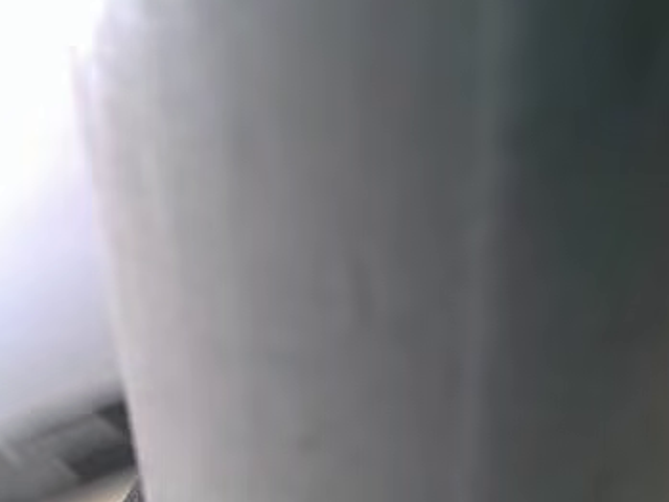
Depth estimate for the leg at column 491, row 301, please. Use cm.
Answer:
4.0
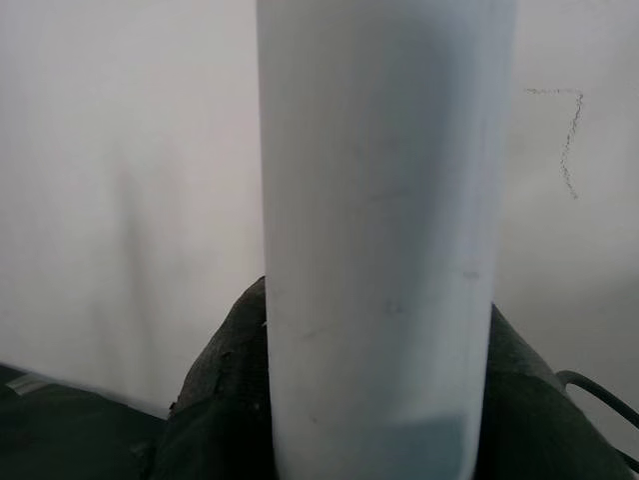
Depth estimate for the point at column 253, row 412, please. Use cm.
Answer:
6.1
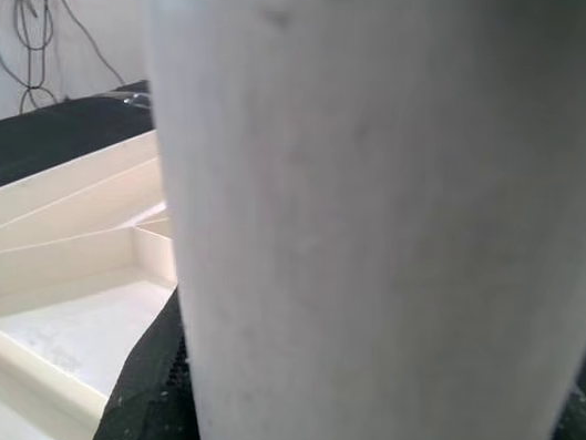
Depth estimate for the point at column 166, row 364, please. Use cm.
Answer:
6.7
